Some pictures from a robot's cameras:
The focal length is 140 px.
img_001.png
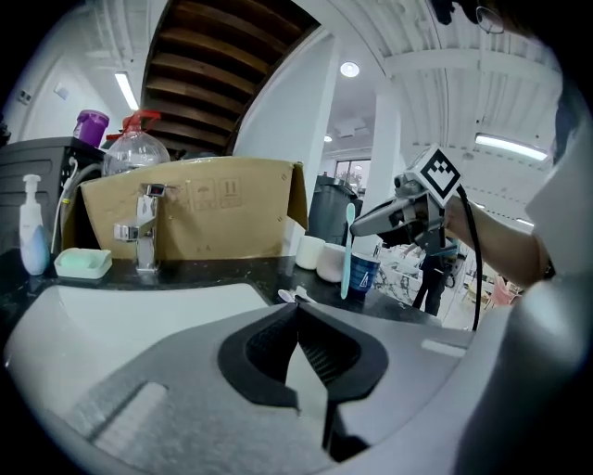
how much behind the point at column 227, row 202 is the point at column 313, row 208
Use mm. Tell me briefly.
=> By about 711 mm.
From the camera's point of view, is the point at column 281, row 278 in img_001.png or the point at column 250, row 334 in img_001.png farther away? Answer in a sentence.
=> The point at column 281, row 278 in img_001.png is further.
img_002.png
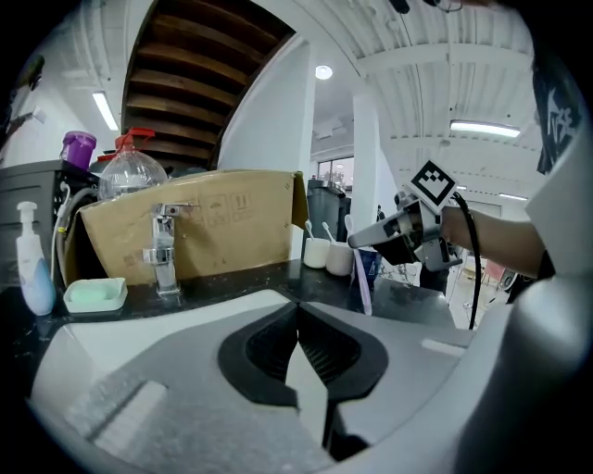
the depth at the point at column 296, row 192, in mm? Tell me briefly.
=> Approximately 451 mm.
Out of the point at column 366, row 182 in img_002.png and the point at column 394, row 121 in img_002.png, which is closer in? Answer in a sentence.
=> I'd say the point at column 366, row 182 in img_002.png.
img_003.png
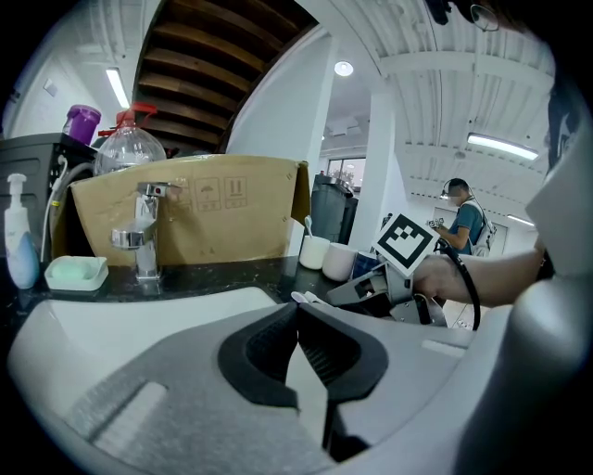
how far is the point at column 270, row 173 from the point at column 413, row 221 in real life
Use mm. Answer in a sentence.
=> The distance is about 301 mm.
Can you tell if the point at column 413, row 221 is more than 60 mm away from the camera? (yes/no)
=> yes
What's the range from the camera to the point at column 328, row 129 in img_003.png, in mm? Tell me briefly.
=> 3512 mm from the camera.
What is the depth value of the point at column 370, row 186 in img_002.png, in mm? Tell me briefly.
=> 1264 mm, roughly.
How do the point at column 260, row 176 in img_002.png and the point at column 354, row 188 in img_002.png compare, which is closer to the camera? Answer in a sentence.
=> The point at column 260, row 176 in img_002.png is closer.
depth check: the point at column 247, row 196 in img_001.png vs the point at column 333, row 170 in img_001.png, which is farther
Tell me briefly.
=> Looks like the point at column 333, row 170 in img_001.png.
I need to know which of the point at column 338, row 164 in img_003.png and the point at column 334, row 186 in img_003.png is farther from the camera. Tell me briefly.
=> The point at column 338, row 164 in img_003.png, by depth.
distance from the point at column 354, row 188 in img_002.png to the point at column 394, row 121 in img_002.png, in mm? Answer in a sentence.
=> I get 2347 mm.
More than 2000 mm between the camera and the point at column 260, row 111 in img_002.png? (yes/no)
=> no
